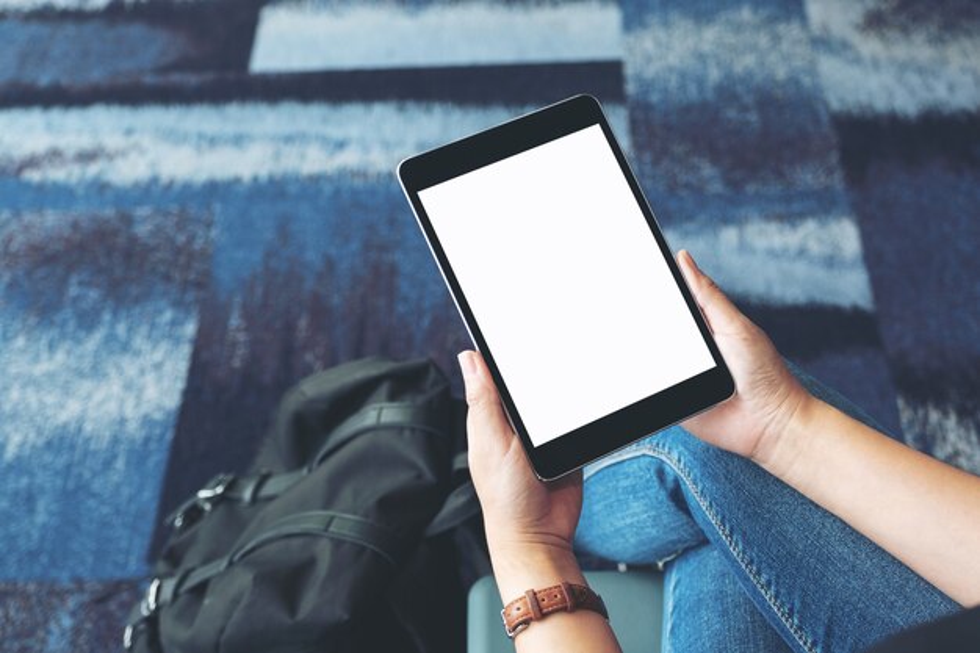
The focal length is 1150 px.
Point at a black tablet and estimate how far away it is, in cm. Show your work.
Position in the image: (564, 284)
Endpoints: (489, 130), (642, 434)
Apparent span = sqrt((642 - 489)^2 + (434 - 130)^2) = 340 px
True span: about 20.2 cm
Distance from the camera = focal length * true span / apparent span = 1150 * 20.2 / 340 = 68.3 cm
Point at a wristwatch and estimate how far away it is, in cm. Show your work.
Position in the image: (550, 605)
Endpoints: (501, 616), (601, 597)
Apparent span = sqrt((601 - 501)^2 + (616 - 597)^2) = 102 px
True span: about 5.6 cm
Distance from the camera = focal length * true span / apparent span = 1150 * 5.6 / 102 = 63.1 cm
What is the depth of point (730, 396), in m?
0.682
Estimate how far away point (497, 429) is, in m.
0.649
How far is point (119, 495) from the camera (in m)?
0.993
